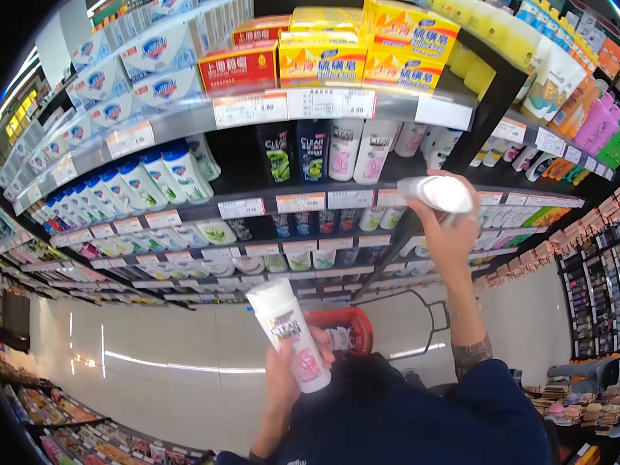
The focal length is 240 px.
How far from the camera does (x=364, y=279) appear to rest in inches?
44.39

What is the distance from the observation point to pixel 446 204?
0.671ft

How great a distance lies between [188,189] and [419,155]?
0.520 metres

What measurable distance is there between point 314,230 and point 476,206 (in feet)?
1.466

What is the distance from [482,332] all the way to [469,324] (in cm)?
4.0

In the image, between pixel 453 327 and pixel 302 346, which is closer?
pixel 302 346

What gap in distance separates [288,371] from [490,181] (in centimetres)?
71.8

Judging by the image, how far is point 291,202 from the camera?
1.510 ft

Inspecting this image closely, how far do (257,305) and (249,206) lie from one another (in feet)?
0.778

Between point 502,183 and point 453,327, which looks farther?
point 502,183

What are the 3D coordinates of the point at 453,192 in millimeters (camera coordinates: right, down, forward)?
(139, -42, 201)

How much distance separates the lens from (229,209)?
46.4 centimetres

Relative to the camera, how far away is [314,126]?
345mm

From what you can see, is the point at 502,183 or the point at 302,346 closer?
the point at 302,346

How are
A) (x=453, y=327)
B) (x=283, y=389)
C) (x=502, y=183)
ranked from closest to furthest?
1. (x=283, y=389)
2. (x=453, y=327)
3. (x=502, y=183)

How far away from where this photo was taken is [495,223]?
67.0 cm

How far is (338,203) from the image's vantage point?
0.469 meters

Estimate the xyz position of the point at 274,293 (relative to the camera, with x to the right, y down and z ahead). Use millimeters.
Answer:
(-43, 71, 274)

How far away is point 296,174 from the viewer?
0.444 meters

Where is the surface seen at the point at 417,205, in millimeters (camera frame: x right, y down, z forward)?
(126, -34, 259)

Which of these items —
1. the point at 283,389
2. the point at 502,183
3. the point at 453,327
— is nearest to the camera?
the point at 283,389

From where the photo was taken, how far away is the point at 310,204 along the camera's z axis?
1.540 ft

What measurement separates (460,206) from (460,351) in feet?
0.926
